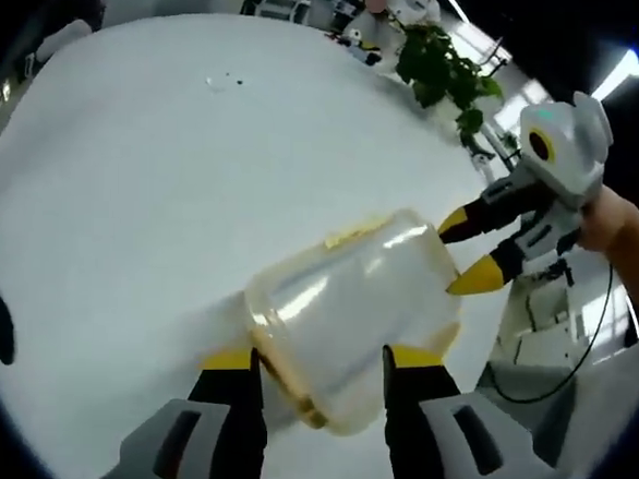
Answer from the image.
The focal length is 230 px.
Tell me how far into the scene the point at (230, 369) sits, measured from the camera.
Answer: Roughly 8.0 centimeters from the viewpoint.
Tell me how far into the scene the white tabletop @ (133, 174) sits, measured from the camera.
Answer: Roughly 16.4 centimeters from the viewpoint.
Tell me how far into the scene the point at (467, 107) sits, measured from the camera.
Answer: Roughly 49.8 centimeters from the viewpoint.
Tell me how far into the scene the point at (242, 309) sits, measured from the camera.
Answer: Roughly 16.7 centimeters from the viewpoint.
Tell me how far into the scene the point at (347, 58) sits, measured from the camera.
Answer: Roughly 59.0 centimeters from the viewpoint.
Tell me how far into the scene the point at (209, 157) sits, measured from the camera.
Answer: Roughly 21.1 centimeters from the viewpoint.
